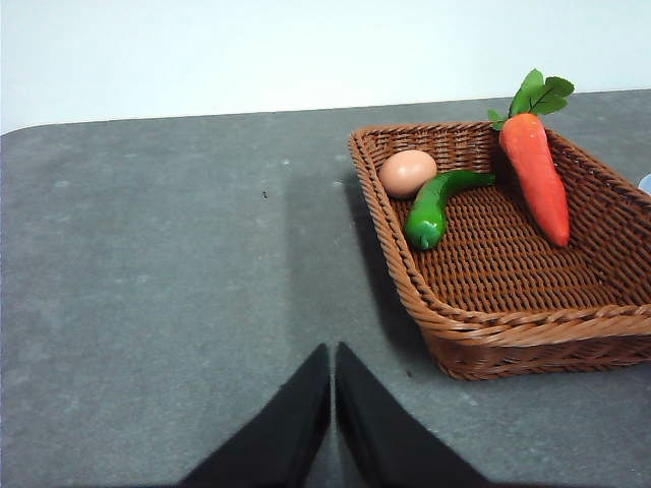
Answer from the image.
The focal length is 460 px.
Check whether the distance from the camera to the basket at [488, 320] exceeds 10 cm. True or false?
True
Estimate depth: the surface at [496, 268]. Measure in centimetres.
The depth is 34.4 cm.
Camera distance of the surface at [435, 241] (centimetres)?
Close to 34.8 cm.
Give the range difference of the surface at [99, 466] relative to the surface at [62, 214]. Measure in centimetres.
Depth difference is -21.6 cm.
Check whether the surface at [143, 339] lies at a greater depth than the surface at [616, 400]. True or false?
True
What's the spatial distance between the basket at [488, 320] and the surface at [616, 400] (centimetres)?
Around 11.0 cm, point to point.
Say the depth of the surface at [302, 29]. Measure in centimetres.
The depth is 64.8 cm.
